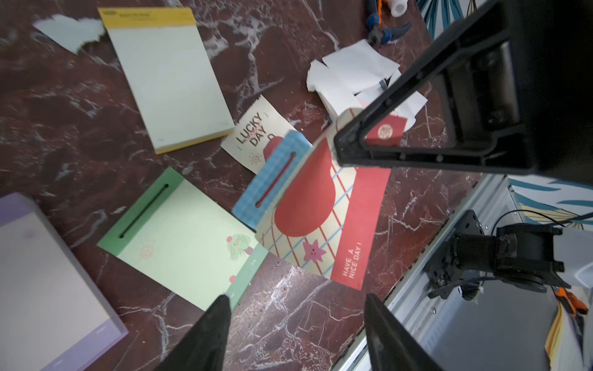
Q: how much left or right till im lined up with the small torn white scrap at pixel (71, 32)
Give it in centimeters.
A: Left by 23.3 cm.
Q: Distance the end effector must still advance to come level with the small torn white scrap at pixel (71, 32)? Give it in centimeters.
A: 19.6 cm.
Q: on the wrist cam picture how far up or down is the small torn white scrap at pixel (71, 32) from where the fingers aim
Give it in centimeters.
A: Up by 12.3 cm.
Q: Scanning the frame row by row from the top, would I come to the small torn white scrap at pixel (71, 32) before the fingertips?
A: Yes.
